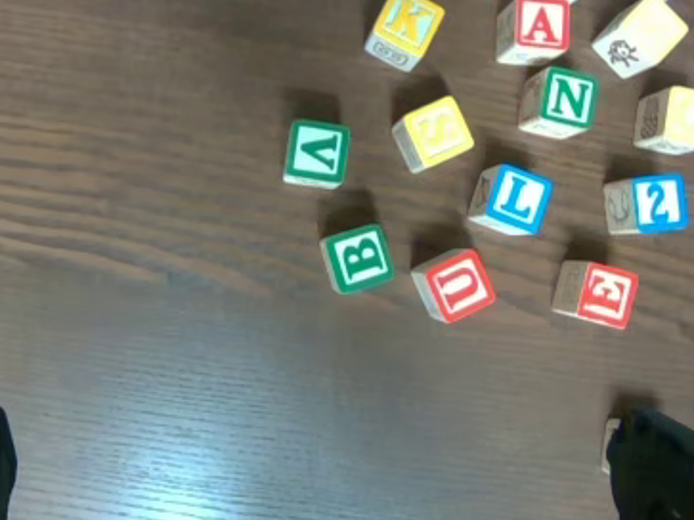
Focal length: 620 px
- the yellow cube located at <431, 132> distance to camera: 0.326 meters
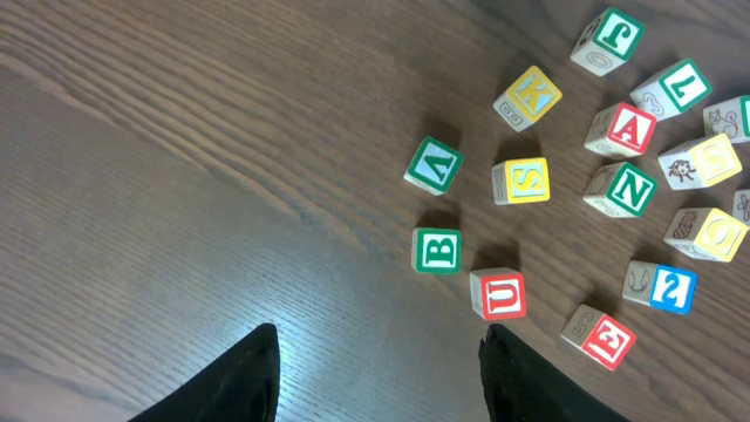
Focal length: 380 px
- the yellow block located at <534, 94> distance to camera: 0.264 meters
